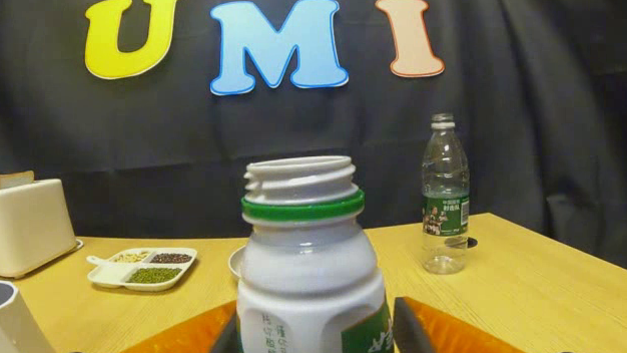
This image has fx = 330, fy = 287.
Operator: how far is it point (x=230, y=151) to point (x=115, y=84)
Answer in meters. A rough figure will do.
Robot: about 0.41 meters
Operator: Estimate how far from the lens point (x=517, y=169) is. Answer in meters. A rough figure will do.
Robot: about 0.74 meters
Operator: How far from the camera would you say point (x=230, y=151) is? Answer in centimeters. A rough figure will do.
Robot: about 77 centimeters
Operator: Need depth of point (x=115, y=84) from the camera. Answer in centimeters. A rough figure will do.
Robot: about 75 centimeters
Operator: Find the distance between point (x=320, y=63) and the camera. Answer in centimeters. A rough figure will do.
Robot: about 76 centimeters
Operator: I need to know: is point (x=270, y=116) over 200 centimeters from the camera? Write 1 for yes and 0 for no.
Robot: 0
